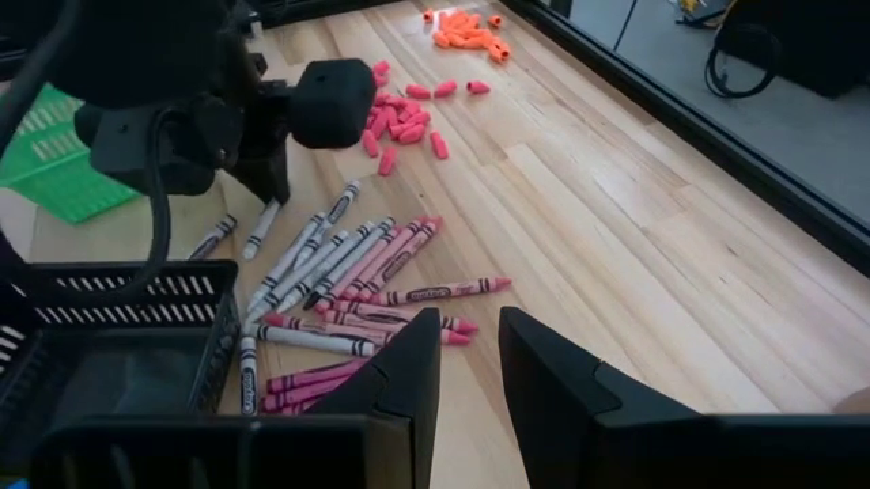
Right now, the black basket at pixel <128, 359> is 25.3 centimetres from the gripper tips.
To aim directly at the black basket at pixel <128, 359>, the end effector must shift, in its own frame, down.
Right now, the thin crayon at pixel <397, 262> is 20.2 centimetres from the gripper tips.
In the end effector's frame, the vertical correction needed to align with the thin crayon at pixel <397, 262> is 6.2 centimetres down.
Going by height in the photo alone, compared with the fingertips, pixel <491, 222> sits higher.
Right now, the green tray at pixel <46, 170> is 33.3 centimetres from the gripper tips.
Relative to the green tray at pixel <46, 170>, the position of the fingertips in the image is lower.
